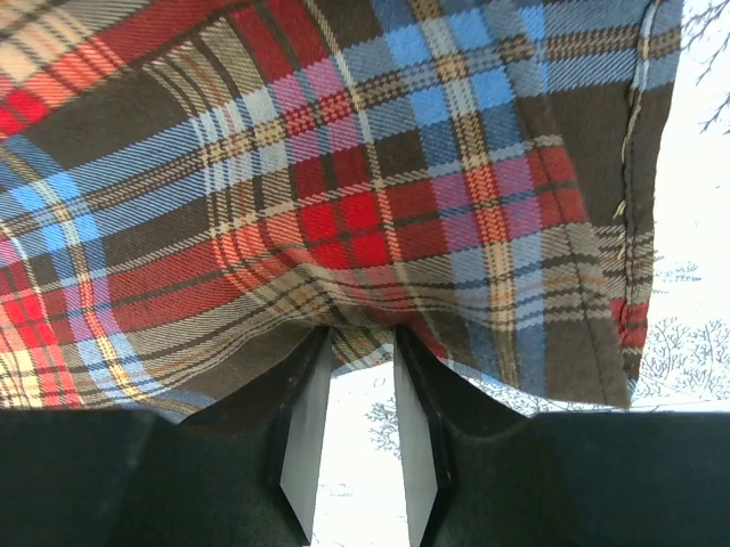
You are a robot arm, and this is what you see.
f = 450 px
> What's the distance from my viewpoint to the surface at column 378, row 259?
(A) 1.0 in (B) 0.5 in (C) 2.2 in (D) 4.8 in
(D)
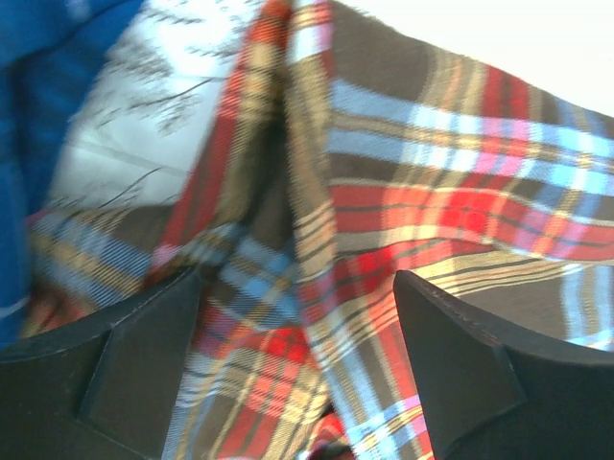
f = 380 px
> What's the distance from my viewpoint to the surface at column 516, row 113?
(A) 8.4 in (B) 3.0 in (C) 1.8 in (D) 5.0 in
(D)
